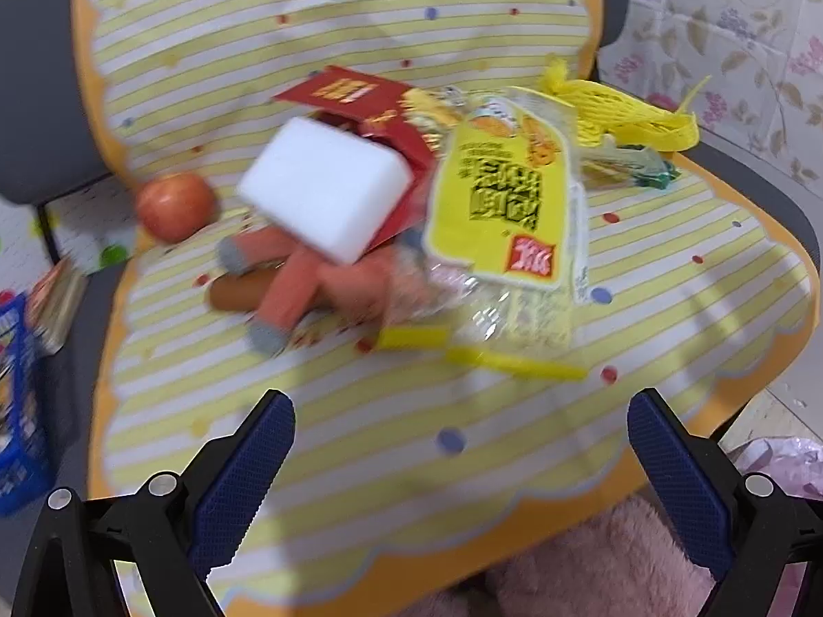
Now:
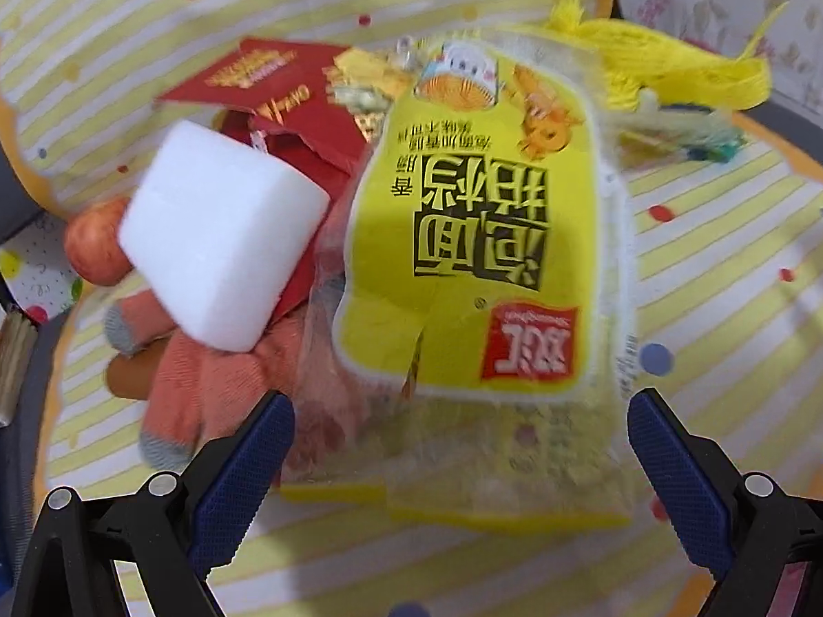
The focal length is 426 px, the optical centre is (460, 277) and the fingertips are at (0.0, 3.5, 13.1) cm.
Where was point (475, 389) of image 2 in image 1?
[503, 275]
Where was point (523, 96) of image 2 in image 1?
[529, 133]
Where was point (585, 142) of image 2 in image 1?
[562, 162]
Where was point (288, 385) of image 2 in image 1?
[383, 282]
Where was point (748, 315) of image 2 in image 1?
[666, 278]
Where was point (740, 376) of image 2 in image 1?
[657, 311]
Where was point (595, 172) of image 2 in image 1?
[566, 179]
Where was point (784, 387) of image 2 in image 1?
[689, 321]
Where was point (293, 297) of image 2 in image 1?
[386, 234]
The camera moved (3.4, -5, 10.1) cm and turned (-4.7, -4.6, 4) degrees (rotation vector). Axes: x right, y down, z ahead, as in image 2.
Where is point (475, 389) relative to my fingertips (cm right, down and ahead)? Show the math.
In image 1: (503, 275)
Lens distortion: small
Corrected for the turn = (503, 275) rotated by (4.7, 4.6, -4) degrees = (537, 235)
Disparity in y = 235 - 389 = -154 px
Pixels from centre = 235 - 277 = -42 px
Depth = (focal length × move down - pixels from centre × move ahead) / disparity = (426 × (-5) - (-42) × 10.1) / (-154) = (-2130 - (-424.2)) / (-154) = -1705.8 / (-154) = 11.1 cm
Right of the camera = (x - centre x) × depth / focal length = (475 - 460) × 11.1 / 426 = 0.4 cm
Down from the camera = (y - centre y) × depth / focal length = (389 - 277) × 11.1 / 426 = 2.9 cm
Offset = (right, down, depth) - fingertips = (0.4, 2.9, 11.1) - (0.0, 3.5, 13.1) = (0.4, -0.6, -2.0) cm
Is that point where the fingertips would close? yes
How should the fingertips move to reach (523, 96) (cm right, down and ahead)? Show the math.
In image 1: (529, 133)
Lens distortion: too large to triangulate
Depth by eye ≈ 13.9 cm
Right of the camera ≈ 2.2 cm
Down from the camera ≈ -6.4 cm
Offset = (right, down, depth) - fingertips = (2.2, -6.4, 13.9) - (0.0, 3.5, 13.1) = (2.2, -9.9, 0.8) cm
Is that point where the fingertips would close? no
